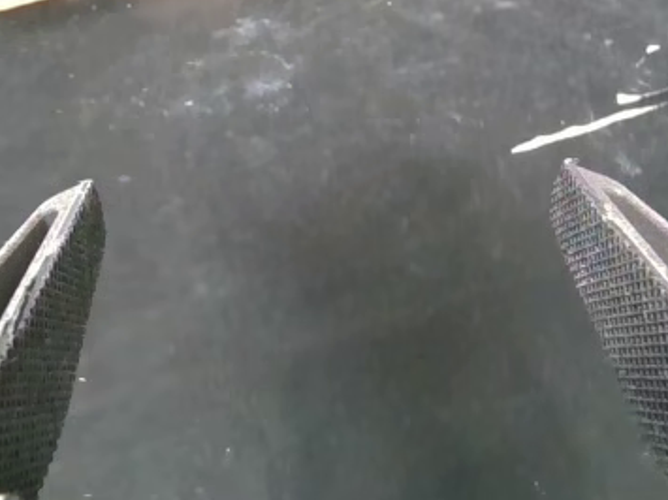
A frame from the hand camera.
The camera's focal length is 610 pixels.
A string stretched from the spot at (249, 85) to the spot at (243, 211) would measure 9.0 cm.
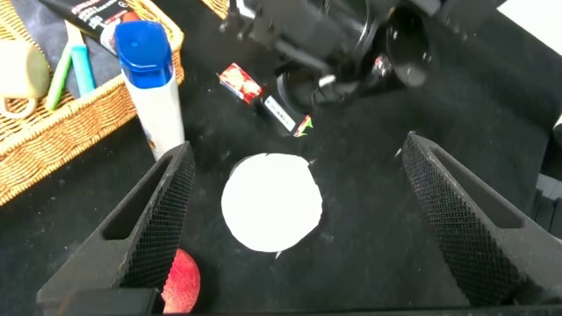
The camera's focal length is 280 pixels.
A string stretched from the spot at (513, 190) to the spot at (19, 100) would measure 63.5 cm.
